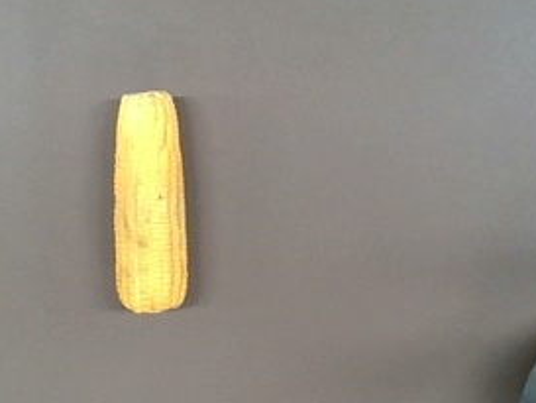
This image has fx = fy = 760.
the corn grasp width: 4.9 cm
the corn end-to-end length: 15.2 cm
